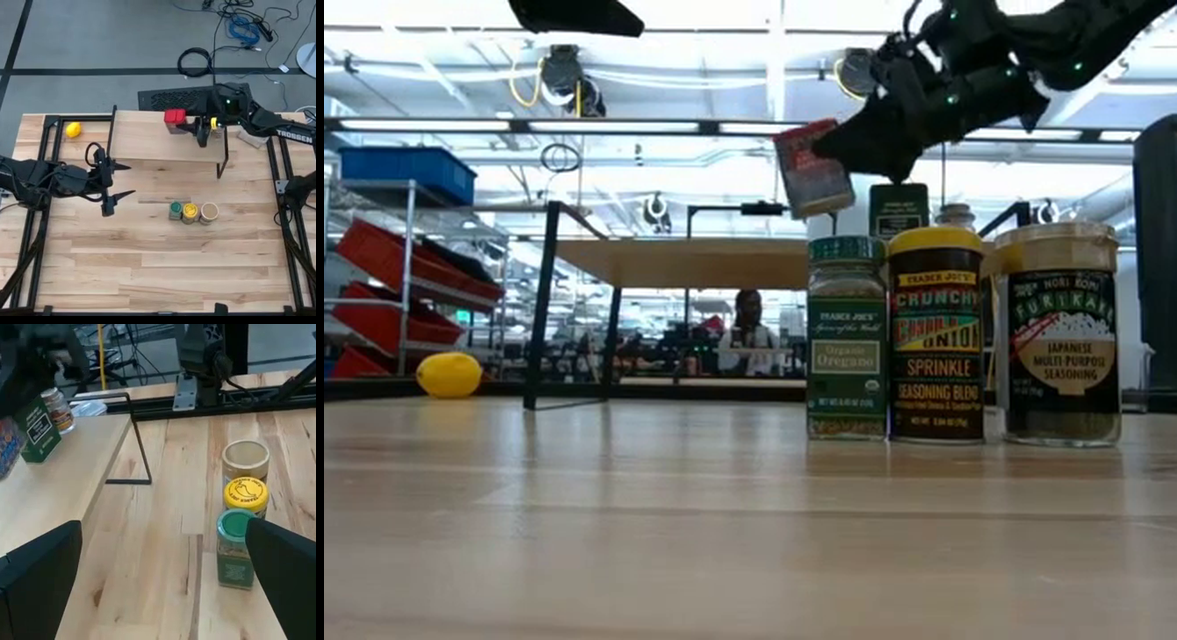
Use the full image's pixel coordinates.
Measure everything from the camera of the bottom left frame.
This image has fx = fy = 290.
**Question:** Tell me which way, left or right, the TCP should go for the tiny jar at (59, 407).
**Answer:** left

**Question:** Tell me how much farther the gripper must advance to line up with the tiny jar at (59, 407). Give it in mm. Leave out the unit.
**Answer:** 321

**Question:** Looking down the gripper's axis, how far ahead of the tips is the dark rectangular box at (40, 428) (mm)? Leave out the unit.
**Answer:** 281

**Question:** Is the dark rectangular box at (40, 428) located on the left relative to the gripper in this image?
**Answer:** yes

